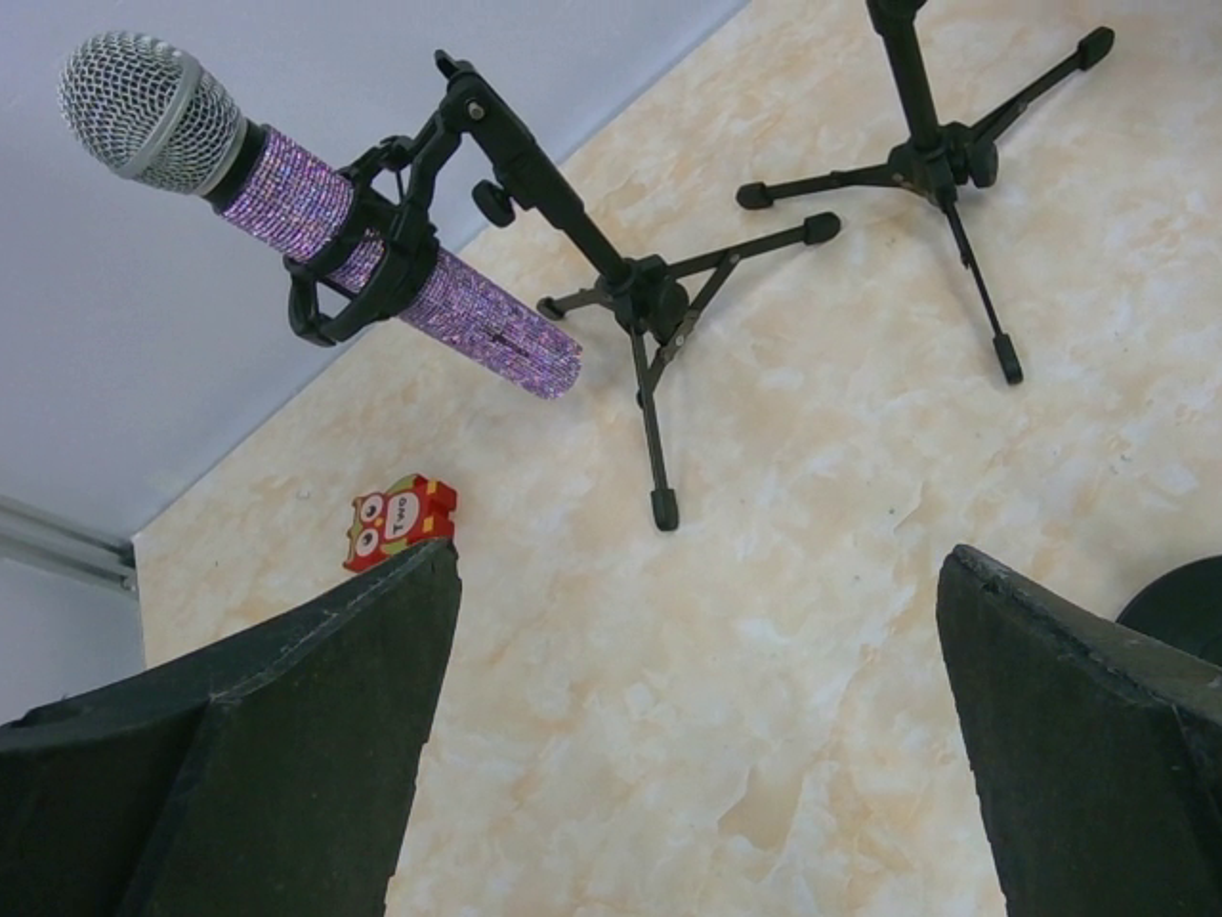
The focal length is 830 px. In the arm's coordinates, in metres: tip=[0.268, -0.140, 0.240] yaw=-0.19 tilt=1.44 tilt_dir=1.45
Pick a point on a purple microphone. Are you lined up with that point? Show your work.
Purple microphone: pixel (367, 245)
Going straight down, the gripper lands at: (942, 781)
Error right in the image ≈ -0.166 m
Error up in the image ≈ 0.191 m
Image right, in the arm's axes = (cos(yaw), sin(yaw)) = (cos(-0.19), sin(-0.19)) = (0.982, -0.189)
Image up, in the arm's axes = (-sin(yaw), cos(yaw)) = (0.189, 0.982)
Move = error right × image right + error up × image up = -0.166 × (0.982, -0.189) + 0.191 × (0.189, 0.982) = (-0.127, 0.219) m
Target = tip + move = (0.268, -0.140) + (-0.127, 0.219) = (0.141, 0.079) m
Distance to move = √((-0.127)² + 0.219²) = 0.253 m
Lined up (within 0.02 m)? 0.253 ≥ 0.02, so no
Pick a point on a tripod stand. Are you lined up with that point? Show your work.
Tripod stand: pixel (642, 304)
Going straight down, the gripper lands at: (942, 781)
Error right in the image ≈ -0.103 m
Error up in the image ≈ 0.228 m
Image right, in the arm's axes = (cos(yaw), sin(yaw)) = (cos(-0.19), sin(-0.19)) = (0.982, -0.189)
Image up, in the arm's axes = (-sin(yaw), cos(yaw)) = (0.189, 0.982)
Move = error right × image right + error up × image up = -0.103 × (0.982, -0.189) + 0.228 × (0.189, 0.982) = (-0.058, 0.243) m
Target = tip + move = (0.268, -0.140) + (-0.058, 0.243) = (0.210, 0.103) m
Distance to move = √((-0.058)² + 0.243²) = 0.250 m
Lined up (within 0.02 m)? 0.250 ≥ 0.02, so no
